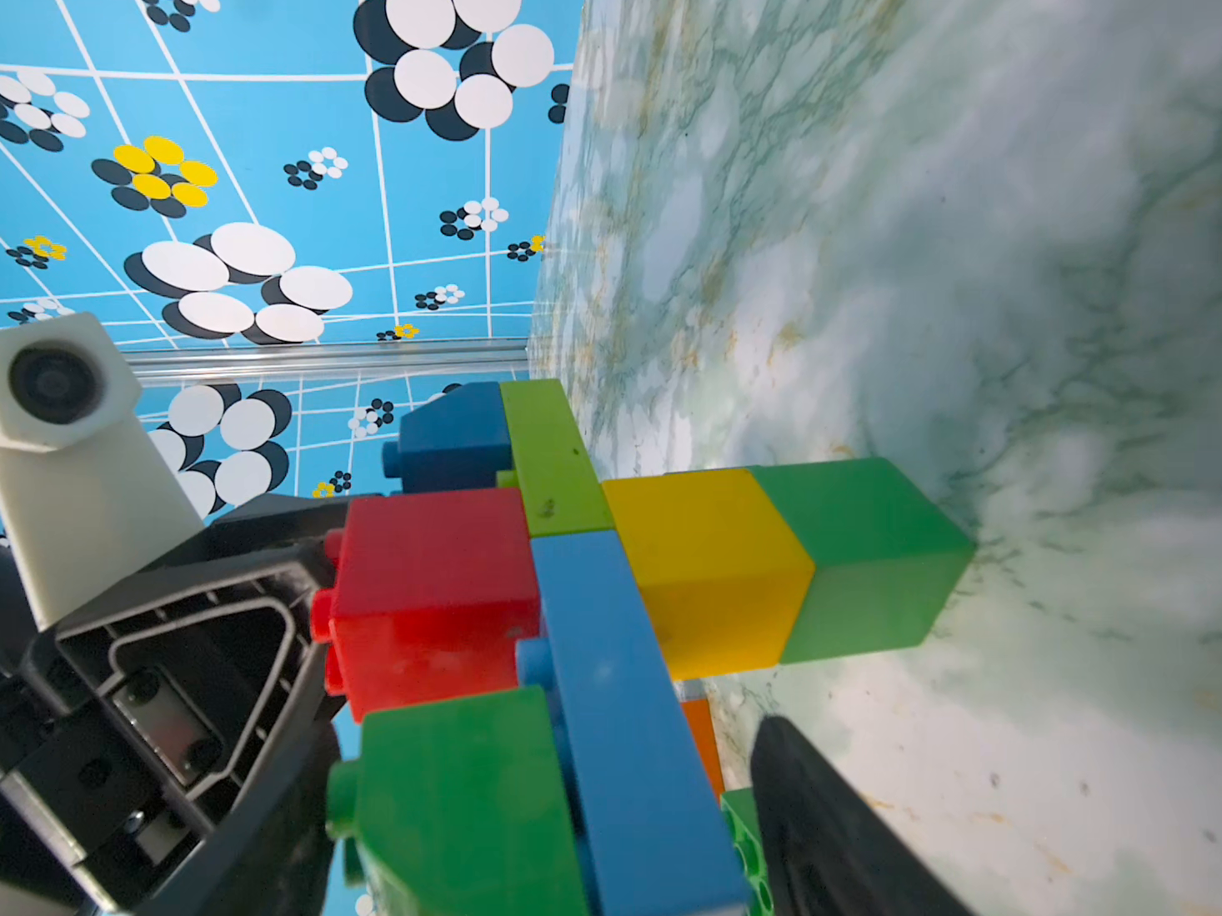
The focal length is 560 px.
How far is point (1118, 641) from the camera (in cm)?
9.2
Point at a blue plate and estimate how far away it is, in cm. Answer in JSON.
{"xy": [617, 706], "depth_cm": 8.5}
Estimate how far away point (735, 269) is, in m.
0.201
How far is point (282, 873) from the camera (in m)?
0.072
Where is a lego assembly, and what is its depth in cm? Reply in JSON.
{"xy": [704, 569], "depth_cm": 11.1}
